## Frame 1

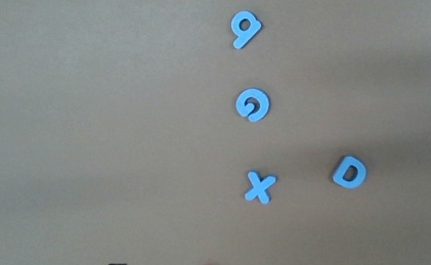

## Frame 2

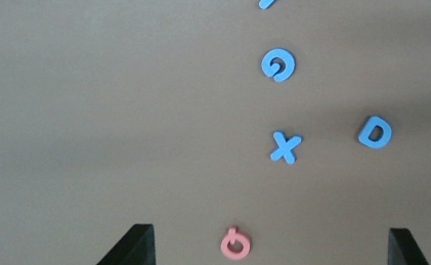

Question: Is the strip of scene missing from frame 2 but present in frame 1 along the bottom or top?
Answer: top

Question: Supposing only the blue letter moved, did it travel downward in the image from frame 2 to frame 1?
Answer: yes

